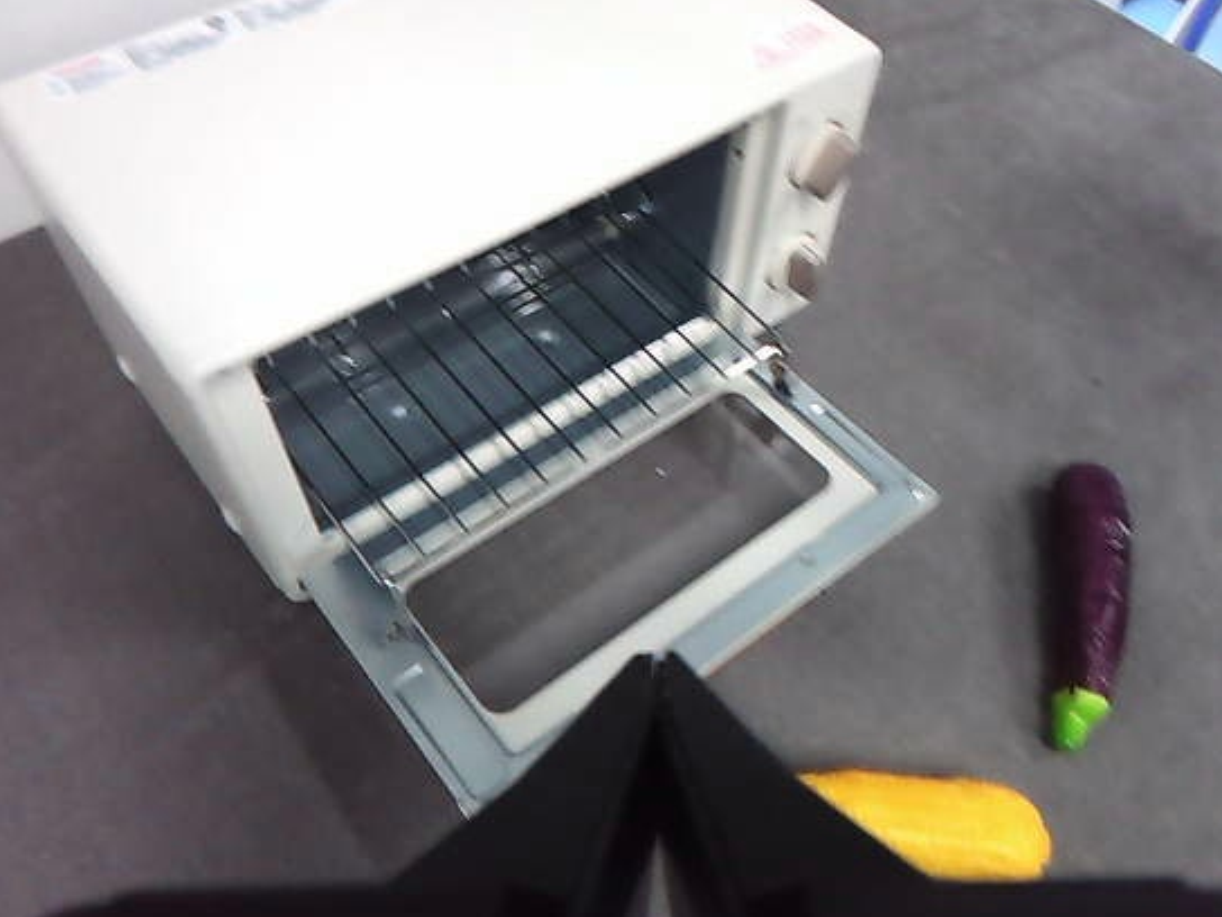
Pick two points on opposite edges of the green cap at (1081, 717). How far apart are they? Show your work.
Physical size ≈ 2.9 cm
Edge pixels: (1081, 688), (1081, 747)
Size in the image = 747 − 688 = 59 px
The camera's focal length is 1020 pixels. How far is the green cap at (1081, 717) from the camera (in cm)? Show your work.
Distance from the camera = focal length × physical size ÷ size in the image = 1020 × 2.9 ÷ 59 = 50.1 cm
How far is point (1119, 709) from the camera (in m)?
0.529
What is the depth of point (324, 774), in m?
0.491
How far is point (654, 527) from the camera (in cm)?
57.4
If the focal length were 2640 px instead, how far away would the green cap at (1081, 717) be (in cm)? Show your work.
Distance from the camera = focal length × physical size ÷ size in the image = 2640 × 2.9 ÷ 59 = 129.8 cm
